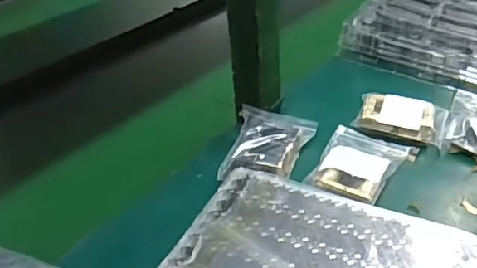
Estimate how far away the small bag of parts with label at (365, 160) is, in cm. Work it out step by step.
Opposite edges: (303, 182), (414, 148)
True size ≈ 12.9 cm
Apparent size = √((414 − 303)² + (182 − 148)²) = 116 px
Focal length ≈ 510 px
Distance = focal length × true size ÷ apparent size = 510 × 12.9 ÷ 116 = 56.7 cm
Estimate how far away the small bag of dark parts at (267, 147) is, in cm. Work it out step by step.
Opposite edges: (217, 179), (317, 124)
True size ≈ 12.7 cm
Apparent size = √((317 − 217)² + (179 − 124)²) = 114 px
Distance = focal length × true size ÷ apparent size = 510 × 12.7 ÷ 114 = 56.8 cm
